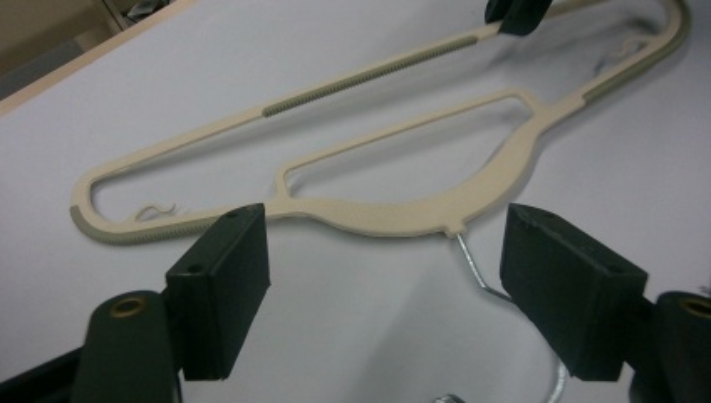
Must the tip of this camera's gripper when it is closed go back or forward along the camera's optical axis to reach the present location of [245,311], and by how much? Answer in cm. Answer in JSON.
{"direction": "back", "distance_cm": 3.0}

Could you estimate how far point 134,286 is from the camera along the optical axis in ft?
0.604

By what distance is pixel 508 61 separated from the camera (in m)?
0.260

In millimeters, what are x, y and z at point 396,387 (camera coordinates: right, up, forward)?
(16, -71, 138)

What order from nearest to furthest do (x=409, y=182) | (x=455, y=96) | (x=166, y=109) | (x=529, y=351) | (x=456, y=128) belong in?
(x=529, y=351)
(x=409, y=182)
(x=456, y=128)
(x=455, y=96)
(x=166, y=109)

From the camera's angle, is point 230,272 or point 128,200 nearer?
point 230,272

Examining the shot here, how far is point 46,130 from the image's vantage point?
296 millimetres

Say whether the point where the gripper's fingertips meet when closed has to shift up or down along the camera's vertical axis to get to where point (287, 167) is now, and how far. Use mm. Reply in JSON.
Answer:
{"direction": "up", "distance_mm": 27}

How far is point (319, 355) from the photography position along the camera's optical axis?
150mm

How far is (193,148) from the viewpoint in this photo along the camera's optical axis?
0.820ft

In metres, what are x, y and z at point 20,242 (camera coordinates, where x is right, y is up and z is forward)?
(-0.200, -0.025, 0.216)

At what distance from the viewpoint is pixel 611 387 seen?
110 millimetres

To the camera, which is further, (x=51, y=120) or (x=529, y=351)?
(x=51, y=120)

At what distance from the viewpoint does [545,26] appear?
0.283m

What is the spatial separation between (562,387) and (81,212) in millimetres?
269

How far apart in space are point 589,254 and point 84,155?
12.39 inches

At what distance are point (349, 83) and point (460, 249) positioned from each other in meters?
0.155

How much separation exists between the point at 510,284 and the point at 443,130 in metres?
0.144

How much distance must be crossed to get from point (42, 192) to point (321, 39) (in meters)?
0.242

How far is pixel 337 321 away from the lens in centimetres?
15.8

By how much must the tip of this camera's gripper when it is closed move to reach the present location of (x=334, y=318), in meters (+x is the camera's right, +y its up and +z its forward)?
(-0.019, -0.045, 0.047)

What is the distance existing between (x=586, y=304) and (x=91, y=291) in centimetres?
21.6

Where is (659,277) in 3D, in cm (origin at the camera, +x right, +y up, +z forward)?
(12.8, -3.2, 15.1)

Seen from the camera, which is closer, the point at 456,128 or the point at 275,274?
the point at 275,274

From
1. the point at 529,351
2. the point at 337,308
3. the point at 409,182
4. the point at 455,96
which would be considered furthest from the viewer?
the point at 455,96

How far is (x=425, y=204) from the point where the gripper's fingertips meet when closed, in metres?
0.083

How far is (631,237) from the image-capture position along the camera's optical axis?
163 mm
